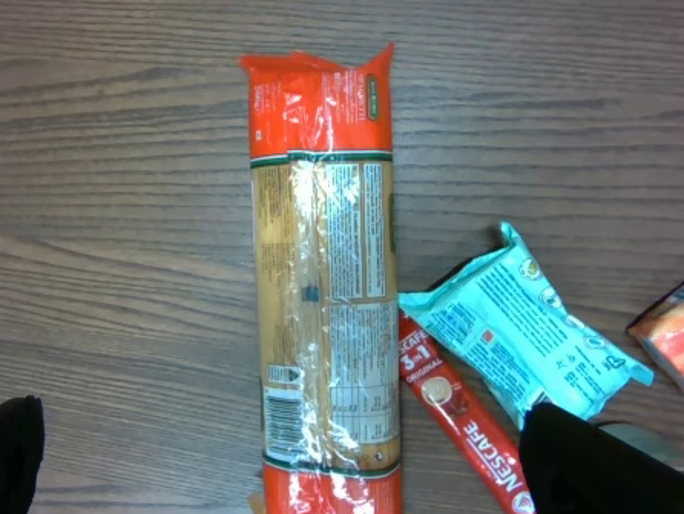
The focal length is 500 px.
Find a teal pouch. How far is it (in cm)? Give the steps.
Pixel: (493, 313)
Endpoints: (460, 271), (597, 412)
Span in pixels = √((597 - 460)² + (412 - 271)²) = 197 px
Actual span ≈ 11.2 cm
Depth = focal length × actual span / span in pixels = 500 × 11.2 / 197 = 28.4 cm
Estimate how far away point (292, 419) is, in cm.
28.9
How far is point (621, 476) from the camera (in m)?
0.067
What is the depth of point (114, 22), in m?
0.322
